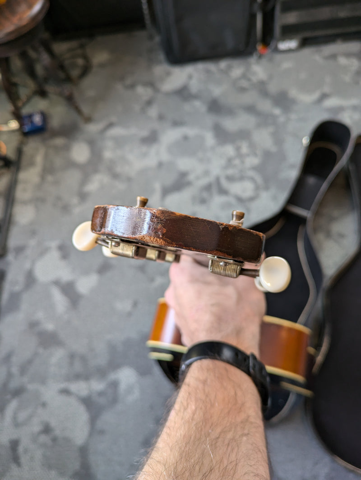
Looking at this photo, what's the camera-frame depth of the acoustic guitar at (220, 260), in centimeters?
I'd say 61.9 cm.
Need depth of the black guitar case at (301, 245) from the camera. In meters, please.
It's 1.187 m away.
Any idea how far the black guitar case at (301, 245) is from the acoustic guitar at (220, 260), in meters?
My estimate is 0.636 m.
